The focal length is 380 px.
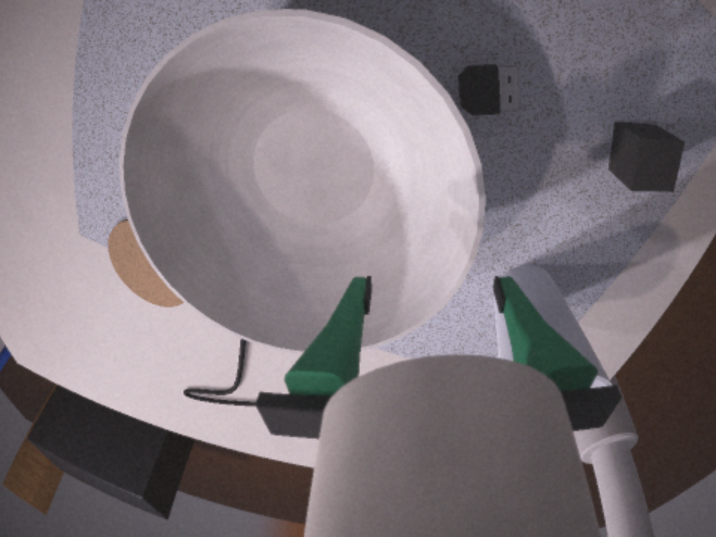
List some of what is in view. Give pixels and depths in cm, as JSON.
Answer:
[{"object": "coaster", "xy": [137, 267], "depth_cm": 30.9}, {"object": "bowl", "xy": [300, 178], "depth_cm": 23.9}, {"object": "plug", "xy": [490, 88], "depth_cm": 18.3}, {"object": "cube", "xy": [645, 157], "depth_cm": 16.4}]

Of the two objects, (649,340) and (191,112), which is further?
(649,340)

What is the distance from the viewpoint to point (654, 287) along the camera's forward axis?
0.837 ft

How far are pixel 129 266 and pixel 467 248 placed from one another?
29.9 cm

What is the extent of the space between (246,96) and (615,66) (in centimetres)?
22.2

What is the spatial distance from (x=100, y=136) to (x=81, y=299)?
0.22 meters

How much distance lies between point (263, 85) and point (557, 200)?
0.659 feet

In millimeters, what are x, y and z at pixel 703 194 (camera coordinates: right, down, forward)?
(263, -58, 198)

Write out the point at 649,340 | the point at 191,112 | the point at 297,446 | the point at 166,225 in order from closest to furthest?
the point at 191,112, the point at 166,225, the point at 297,446, the point at 649,340

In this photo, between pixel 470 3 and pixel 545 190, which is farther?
pixel 545 190

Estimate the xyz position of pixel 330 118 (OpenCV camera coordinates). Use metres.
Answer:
(-0.018, -0.089, 0.213)

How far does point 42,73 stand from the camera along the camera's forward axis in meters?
0.21

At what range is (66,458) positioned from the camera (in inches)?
52.46

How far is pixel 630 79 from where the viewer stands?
0.17 meters

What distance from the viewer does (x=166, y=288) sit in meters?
0.32

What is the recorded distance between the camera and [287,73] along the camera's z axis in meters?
0.19

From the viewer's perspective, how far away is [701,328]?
1286mm

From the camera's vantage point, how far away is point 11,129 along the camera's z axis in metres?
0.24
